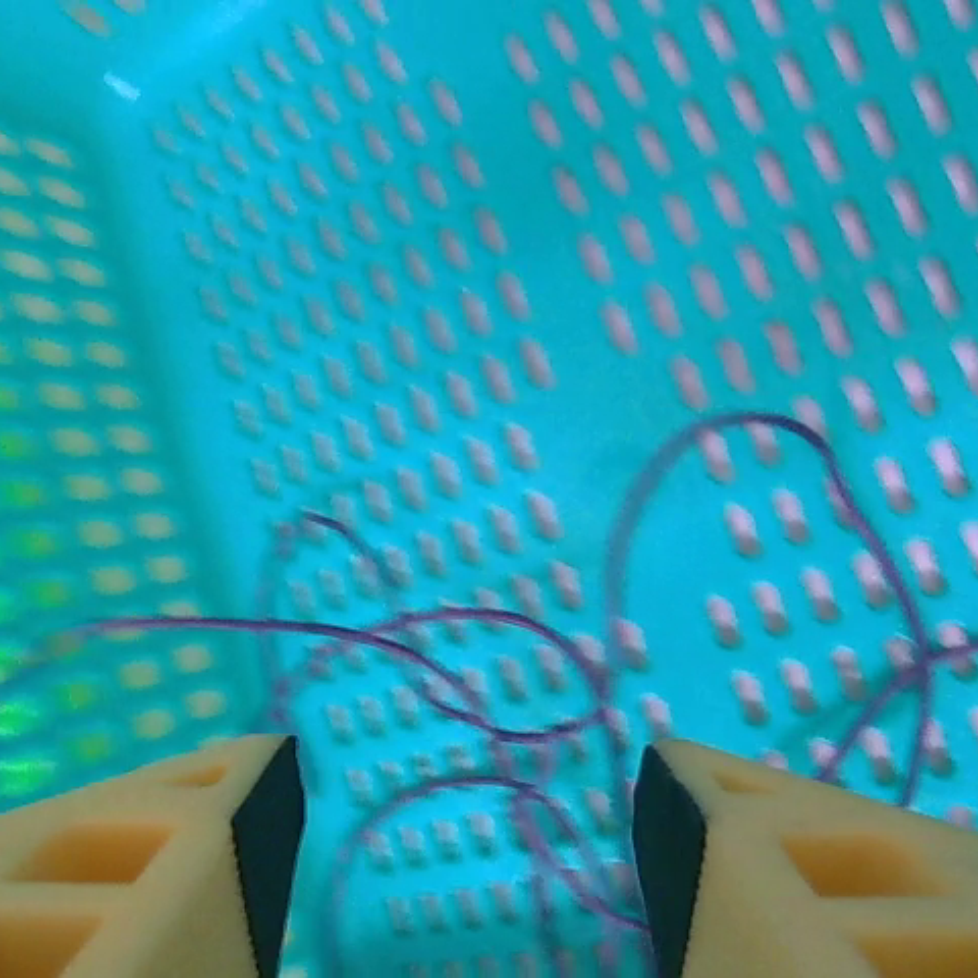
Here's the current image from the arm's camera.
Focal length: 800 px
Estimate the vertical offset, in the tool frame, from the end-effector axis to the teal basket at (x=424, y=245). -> 0.042 metres up
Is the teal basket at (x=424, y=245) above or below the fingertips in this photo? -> Above
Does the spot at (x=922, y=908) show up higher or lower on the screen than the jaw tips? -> Lower
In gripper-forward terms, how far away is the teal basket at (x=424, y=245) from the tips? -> About 0.109 metres
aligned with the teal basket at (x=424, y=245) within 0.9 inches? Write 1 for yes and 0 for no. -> 0
